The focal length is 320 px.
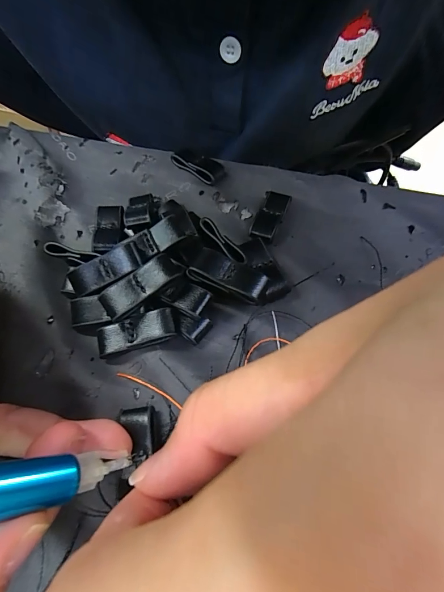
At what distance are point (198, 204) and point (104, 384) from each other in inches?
3.49

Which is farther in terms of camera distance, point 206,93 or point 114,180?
point 206,93

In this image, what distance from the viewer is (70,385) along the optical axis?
0.11m

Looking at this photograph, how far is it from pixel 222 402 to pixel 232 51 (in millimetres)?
203

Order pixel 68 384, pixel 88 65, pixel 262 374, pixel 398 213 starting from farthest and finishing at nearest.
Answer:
pixel 88 65
pixel 398 213
pixel 68 384
pixel 262 374

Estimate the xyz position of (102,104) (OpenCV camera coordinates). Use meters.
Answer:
(-0.077, -0.124, 0.213)

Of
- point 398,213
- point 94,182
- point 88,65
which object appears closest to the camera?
point 398,213

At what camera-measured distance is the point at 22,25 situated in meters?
0.18

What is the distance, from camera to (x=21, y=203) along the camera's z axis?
5.79 inches

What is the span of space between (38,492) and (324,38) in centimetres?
21.6

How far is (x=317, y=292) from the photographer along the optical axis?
0.397ft

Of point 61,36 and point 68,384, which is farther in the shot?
point 61,36

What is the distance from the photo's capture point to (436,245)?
12.7 cm

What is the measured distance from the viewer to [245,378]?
0.06 m

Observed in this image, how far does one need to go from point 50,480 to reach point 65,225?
0.11m

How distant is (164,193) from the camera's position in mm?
155

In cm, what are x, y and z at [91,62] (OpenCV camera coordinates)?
(-7.6, -13.5, 19.1)

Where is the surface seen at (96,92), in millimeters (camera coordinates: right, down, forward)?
(-78, -128, 206)

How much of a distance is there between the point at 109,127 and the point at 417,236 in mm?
209

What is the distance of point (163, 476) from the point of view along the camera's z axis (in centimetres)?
6.4

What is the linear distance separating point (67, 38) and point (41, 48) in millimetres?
18

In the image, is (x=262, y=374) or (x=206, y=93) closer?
(x=262, y=374)

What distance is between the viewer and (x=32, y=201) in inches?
5.71
